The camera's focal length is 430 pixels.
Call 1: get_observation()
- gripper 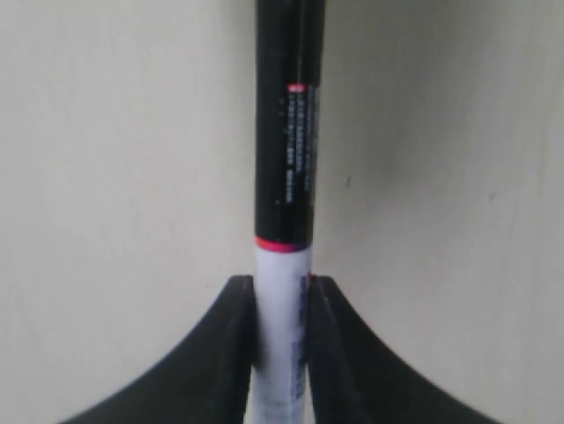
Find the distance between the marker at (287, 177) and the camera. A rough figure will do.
~3 inches

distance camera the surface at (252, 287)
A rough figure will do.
~4 inches

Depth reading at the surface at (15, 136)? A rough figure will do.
~7 inches

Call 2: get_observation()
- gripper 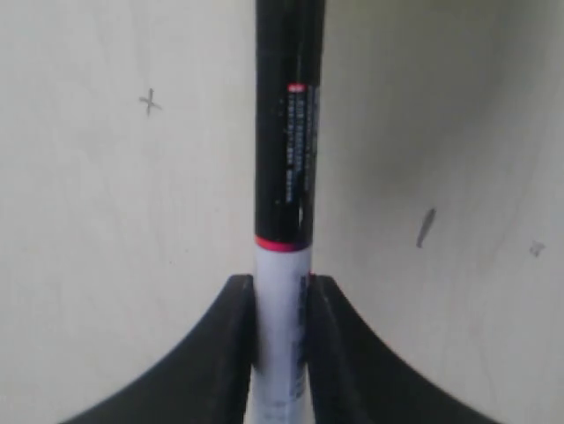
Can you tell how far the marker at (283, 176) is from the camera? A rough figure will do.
~4 inches

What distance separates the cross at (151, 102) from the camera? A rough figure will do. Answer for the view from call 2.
~6 inches

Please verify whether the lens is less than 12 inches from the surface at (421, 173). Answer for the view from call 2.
yep

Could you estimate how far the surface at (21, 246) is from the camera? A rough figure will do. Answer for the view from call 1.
~8 inches

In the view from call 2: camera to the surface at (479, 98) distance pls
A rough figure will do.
~5 inches

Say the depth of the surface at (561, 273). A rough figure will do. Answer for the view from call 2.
~5 inches

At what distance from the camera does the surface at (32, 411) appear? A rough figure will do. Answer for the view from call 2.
~9 inches

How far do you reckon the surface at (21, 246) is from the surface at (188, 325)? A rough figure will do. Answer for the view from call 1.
~3 inches

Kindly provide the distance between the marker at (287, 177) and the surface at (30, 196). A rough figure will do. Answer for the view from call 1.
~5 inches

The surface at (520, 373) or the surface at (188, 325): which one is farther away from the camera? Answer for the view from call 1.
the surface at (188, 325)

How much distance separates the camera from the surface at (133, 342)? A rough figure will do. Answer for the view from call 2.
~7 inches

